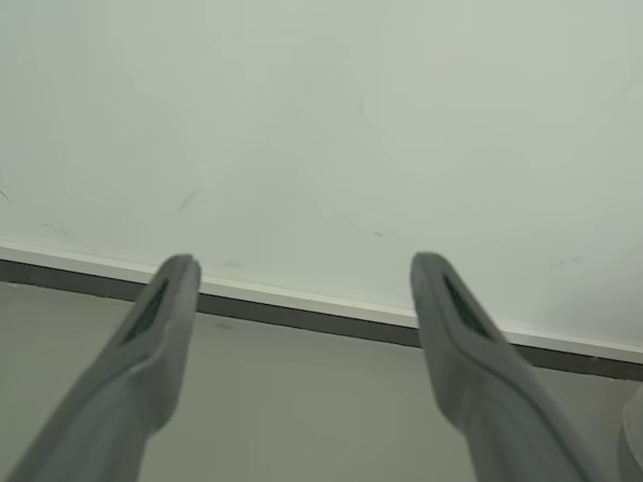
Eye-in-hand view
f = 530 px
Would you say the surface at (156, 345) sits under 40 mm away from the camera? nope
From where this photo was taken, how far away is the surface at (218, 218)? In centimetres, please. 74.1 cm
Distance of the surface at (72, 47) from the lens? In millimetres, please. 605 mm
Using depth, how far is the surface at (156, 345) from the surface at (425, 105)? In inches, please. 25.0 in
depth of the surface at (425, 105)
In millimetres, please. 667 mm
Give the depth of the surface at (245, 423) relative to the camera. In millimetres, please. 684 mm
